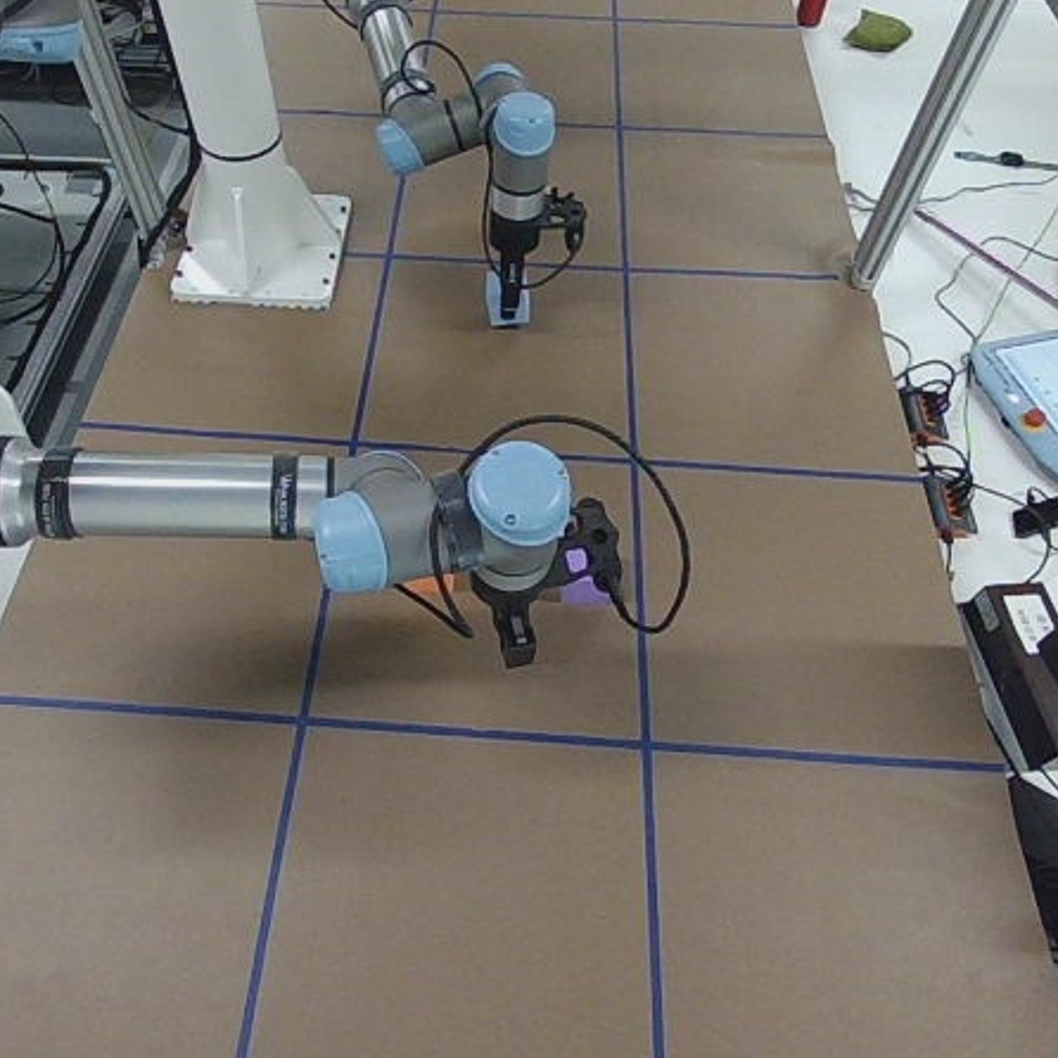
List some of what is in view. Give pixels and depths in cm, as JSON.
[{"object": "green cloth pouch", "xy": [874, 32], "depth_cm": 204.1}, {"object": "small orange circuit board", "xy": [926, 411], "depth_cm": 137.7}, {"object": "aluminium frame post", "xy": [954, 103], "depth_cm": 115.5}]
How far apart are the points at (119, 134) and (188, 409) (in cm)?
41.5
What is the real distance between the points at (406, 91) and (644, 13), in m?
1.00
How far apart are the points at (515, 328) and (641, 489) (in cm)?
33.5
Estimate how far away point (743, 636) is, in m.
1.08
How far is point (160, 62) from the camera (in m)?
1.19
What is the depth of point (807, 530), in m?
1.17
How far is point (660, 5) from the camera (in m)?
1.96
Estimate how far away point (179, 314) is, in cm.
139.6
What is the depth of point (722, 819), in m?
0.96
